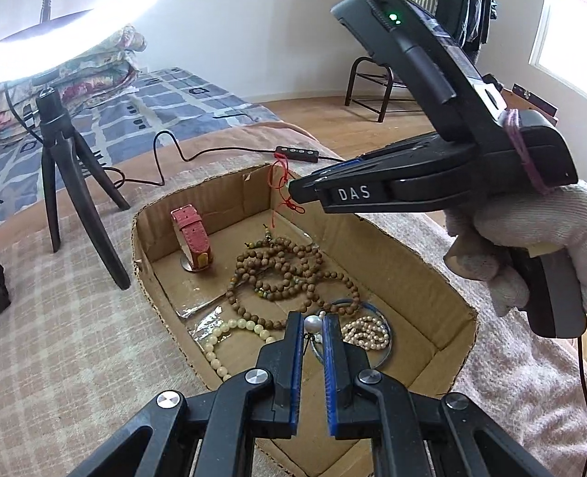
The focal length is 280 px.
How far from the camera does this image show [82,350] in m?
0.18

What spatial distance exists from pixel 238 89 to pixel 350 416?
1794 mm

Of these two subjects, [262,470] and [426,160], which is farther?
[262,470]

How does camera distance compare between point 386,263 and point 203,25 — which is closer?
point 386,263

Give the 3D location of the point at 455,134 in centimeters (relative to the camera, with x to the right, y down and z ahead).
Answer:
(6.2, -4.1, 9.2)

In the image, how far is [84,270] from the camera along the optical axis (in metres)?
0.25

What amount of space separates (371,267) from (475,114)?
7.22 inches

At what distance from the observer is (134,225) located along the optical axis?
0.708ft

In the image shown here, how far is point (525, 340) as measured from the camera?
0.22 meters

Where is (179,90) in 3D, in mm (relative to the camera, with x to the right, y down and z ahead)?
(-393, -505, 823)

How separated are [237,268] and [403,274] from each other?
14.3cm

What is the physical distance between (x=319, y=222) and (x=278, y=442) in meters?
0.20

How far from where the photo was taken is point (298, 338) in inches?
3.91

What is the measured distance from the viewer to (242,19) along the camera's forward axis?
48.32 inches

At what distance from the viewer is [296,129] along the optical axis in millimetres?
555

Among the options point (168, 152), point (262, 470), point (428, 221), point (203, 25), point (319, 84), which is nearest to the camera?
point (262, 470)

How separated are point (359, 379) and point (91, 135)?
76.5cm

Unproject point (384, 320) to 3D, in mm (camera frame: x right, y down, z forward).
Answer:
(77, 69, 226)

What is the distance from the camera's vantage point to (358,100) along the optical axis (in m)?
1.89

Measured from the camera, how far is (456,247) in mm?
126

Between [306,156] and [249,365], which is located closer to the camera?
[249,365]

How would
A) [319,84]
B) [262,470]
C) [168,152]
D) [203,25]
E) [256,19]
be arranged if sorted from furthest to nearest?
[319,84] > [256,19] > [203,25] > [168,152] > [262,470]

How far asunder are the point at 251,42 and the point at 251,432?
1.79 meters
